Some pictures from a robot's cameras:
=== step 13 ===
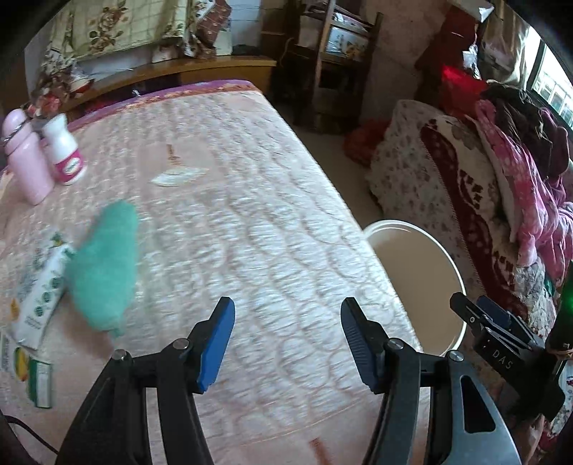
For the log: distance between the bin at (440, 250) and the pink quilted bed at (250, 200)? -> 37.7 cm
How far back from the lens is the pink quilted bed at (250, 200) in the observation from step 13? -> 22.8 cm
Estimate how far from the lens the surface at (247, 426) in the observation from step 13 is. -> 11.5 cm
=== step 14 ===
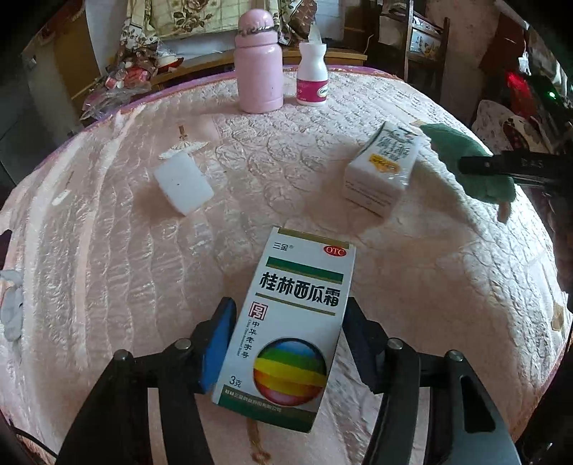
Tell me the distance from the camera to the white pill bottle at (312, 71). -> 24.9 cm
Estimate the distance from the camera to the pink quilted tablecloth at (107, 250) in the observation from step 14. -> 16.8 cm
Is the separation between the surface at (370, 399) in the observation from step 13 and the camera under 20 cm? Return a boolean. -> true
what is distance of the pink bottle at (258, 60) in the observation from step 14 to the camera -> 21.3 cm
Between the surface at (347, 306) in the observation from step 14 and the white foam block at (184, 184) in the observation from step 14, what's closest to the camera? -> the surface at (347, 306) in the observation from step 14
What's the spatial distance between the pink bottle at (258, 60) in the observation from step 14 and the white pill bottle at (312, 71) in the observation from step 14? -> 8.6 cm
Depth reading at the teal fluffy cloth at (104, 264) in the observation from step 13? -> 12.4 cm
